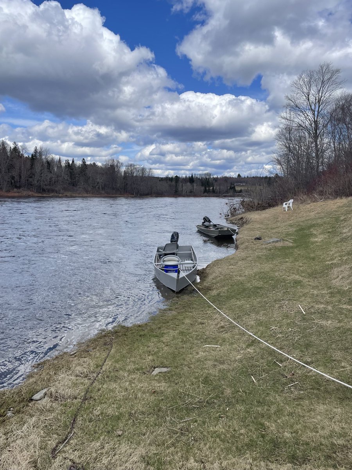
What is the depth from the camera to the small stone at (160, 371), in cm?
516.0
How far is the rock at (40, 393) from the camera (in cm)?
464.5
